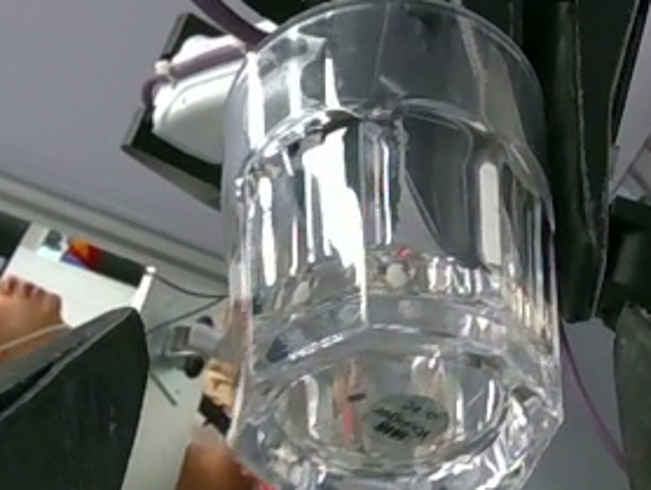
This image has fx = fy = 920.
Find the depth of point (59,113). ~82.9 cm.
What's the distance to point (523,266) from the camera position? ~13.4 cm.
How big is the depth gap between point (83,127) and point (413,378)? ~70.9 cm.
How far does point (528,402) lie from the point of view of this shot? ~12.8 cm.
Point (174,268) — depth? ~87.7 cm.
